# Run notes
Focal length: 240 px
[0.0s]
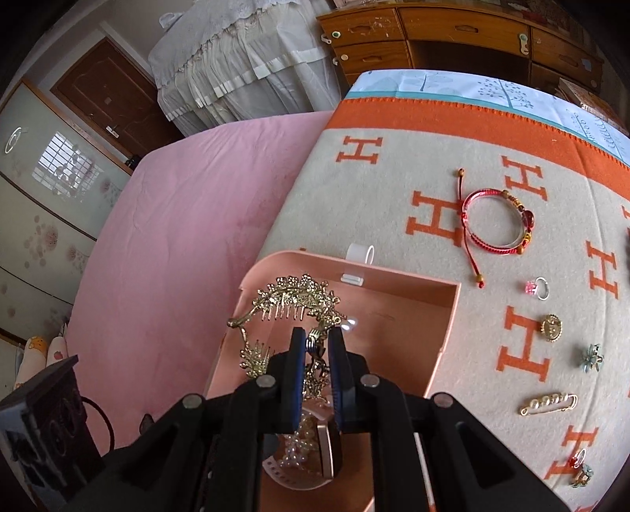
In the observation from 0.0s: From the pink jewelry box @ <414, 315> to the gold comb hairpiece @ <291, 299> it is 0.080 m.
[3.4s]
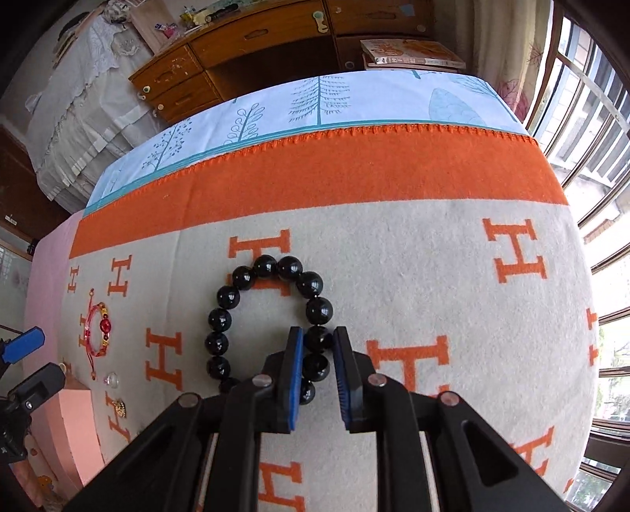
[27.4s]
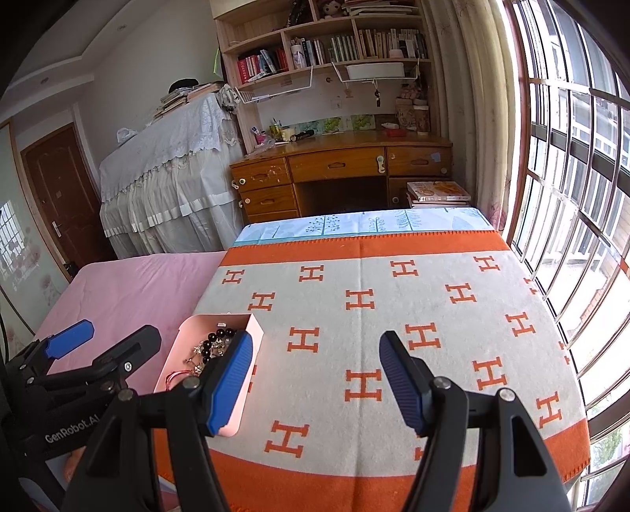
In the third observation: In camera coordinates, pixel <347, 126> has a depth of 1.410 m.
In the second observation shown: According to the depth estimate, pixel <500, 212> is 0.126 m from the camera.
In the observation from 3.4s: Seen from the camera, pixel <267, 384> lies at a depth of 0.077 m.
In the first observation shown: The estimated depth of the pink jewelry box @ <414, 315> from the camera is 0.148 m.
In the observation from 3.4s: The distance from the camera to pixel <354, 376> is 0.081 m.
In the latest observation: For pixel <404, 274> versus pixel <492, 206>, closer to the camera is pixel <404, 274>.
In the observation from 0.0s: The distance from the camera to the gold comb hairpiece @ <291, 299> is 0.144 m.
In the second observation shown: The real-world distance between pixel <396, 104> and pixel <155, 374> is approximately 0.314 m.
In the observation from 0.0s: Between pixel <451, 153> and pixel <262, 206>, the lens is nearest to pixel <451, 153>.
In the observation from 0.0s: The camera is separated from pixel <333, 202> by 0.216 m.
